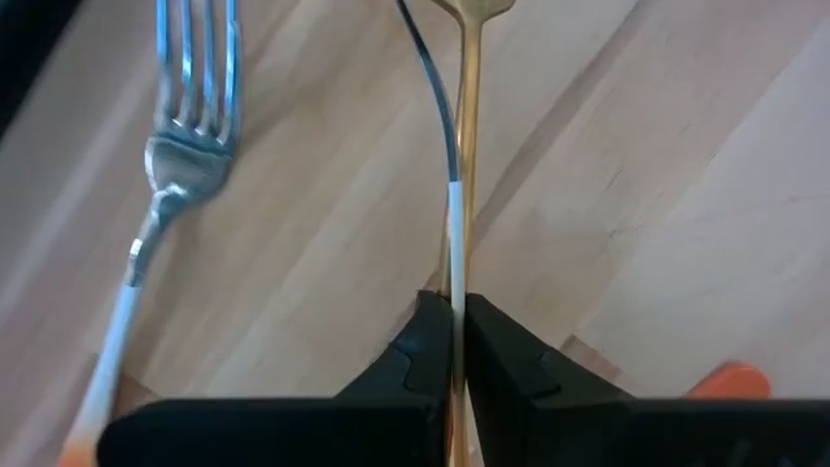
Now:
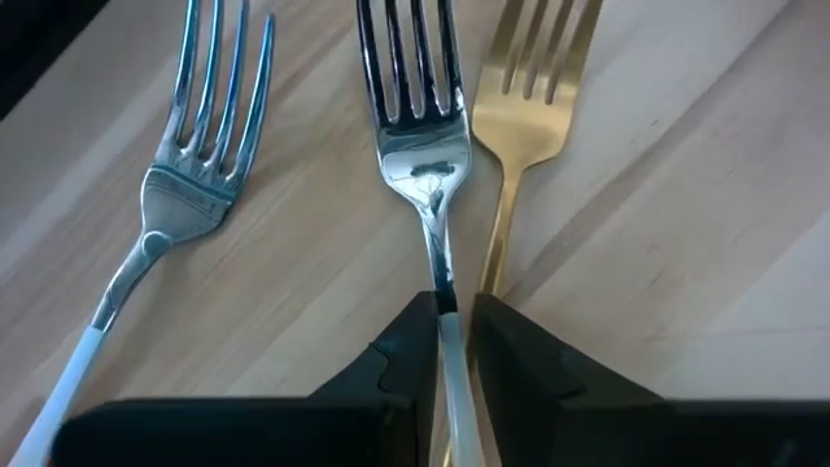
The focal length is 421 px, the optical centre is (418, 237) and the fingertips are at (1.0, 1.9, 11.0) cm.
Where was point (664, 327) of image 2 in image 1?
[623, 221]
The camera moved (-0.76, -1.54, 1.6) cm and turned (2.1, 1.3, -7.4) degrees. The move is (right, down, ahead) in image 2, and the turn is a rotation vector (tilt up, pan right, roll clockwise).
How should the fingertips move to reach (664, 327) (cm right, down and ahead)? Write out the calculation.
Same point in image 1: (623, 221)
Lens distortion: small
Corrected for the turn = (623, 221) rotated by (-2.1, -1.3, 7.4) degrees = (611, 262)
Parallax in y = 262 − 327 = -65 px
Pixels from centre = 262 − 237 = 25 px
Depth = (focal length × move down − pixels from centre × move ahead) ÷ parallax = (421 × (-1.54) − 25 × 1.6) ÷ (-65) = (-648.34 − 40) ÷ (-65) = -688.34 ÷ (-65) = 10.6 cm
Right of the camera = (x − centre x) × depth ÷ focal length = (664 − 418) × 10.6 ÷ 421 = 6.2 cm
Down from the camera = (y − centre y) × depth ÷ focal length = (327 − 237) × 10.6 ÷ 421 = 2.3 cm
Offset = (right, down, depth) − fingertips = (6.2, 2.3, 10.6) − (1.0, 1.9, 11.0) = (5.2, 0.4, -0.4) cm
If I closed now, would that point be between the fingertips? no
